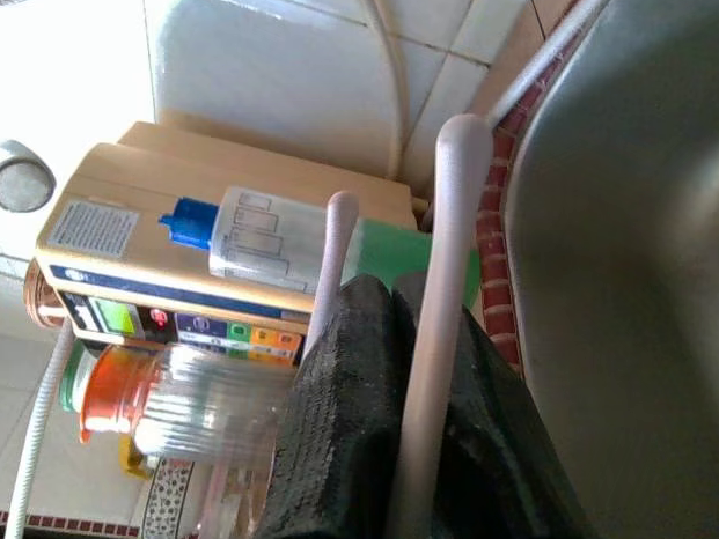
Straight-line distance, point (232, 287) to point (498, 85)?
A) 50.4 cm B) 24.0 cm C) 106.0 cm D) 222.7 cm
B

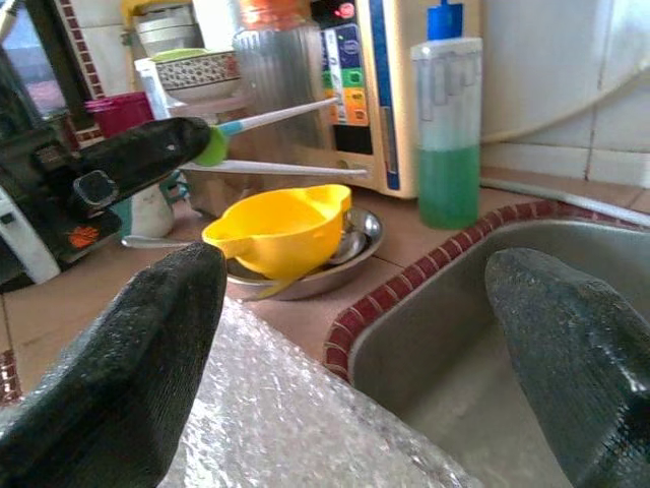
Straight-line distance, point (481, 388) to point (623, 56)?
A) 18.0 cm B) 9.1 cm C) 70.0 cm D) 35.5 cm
D

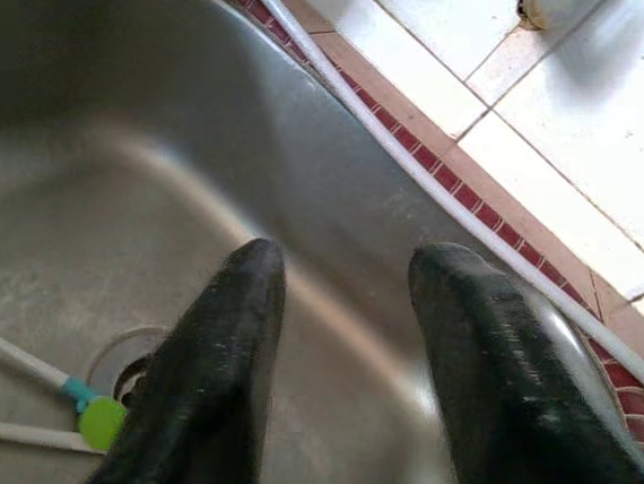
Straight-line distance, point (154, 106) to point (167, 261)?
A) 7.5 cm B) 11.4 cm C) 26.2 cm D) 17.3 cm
B

